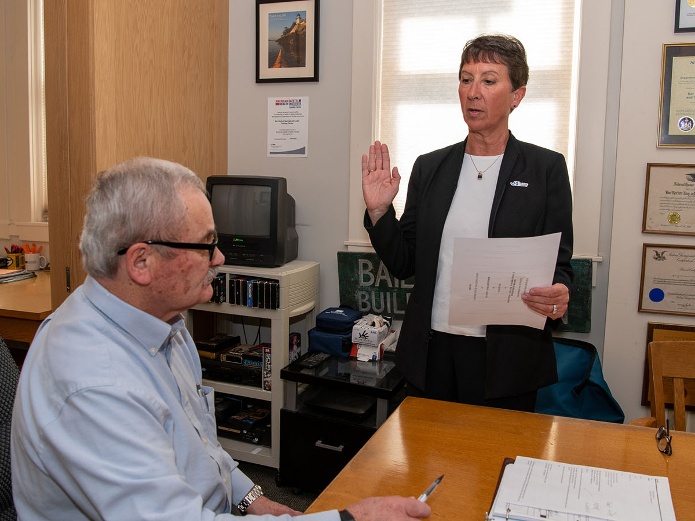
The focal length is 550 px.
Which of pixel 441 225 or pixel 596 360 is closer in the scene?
pixel 441 225

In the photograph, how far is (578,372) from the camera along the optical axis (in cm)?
241

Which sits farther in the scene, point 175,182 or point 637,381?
point 637,381

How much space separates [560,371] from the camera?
7.86ft

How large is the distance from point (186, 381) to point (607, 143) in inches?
84.6

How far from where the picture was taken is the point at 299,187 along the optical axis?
3036mm

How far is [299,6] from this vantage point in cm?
292

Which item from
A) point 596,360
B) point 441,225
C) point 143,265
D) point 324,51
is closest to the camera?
point 143,265

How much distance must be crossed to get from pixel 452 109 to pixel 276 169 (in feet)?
3.28

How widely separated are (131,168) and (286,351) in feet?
5.87

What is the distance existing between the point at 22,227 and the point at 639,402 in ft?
13.1

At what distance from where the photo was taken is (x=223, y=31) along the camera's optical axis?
3.09 metres

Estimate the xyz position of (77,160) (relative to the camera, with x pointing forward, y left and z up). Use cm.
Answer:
(229, 110, 41)

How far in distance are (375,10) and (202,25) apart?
94cm

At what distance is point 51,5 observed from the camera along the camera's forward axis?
2.24 meters

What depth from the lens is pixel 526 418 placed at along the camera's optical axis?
4.61ft

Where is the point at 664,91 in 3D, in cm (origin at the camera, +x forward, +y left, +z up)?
(234, -136, 73)

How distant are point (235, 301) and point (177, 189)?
1.71m

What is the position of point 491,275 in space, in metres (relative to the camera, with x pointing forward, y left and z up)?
(1.37, -0.36, -0.04)

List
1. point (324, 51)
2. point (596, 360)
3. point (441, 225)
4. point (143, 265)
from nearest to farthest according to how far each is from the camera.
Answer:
point (143, 265), point (441, 225), point (596, 360), point (324, 51)

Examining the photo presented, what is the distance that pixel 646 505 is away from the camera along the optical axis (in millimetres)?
972

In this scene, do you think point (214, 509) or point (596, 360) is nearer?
point (214, 509)

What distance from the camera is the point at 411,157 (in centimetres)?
281
